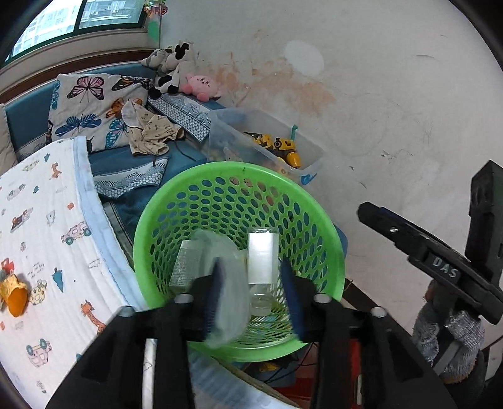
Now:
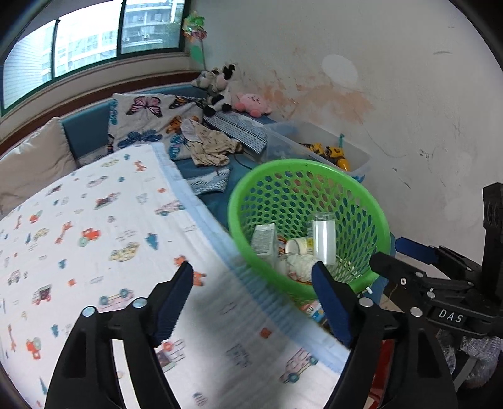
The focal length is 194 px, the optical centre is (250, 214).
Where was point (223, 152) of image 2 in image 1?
[163, 139]
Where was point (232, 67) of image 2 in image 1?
[185, 46]
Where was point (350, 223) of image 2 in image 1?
[296, 240]
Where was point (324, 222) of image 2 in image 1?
[264, 236]
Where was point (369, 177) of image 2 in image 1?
[321, 175]
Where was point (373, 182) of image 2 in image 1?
[325, 180]
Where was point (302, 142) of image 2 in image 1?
[250, 131]
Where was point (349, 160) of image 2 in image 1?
[300, 155]
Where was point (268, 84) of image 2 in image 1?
[222, 66]
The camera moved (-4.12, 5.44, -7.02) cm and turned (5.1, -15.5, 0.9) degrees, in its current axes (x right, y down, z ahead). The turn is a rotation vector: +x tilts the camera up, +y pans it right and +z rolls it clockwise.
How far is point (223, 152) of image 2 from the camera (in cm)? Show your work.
In image 1: (163, 139)
Lens distortion: too large to triangulate
Depth: about 98.4 cm
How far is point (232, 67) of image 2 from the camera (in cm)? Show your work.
In image 1: (185, 46)
Lens distortion: too large to triangulate
Depth: about 92.8 cm
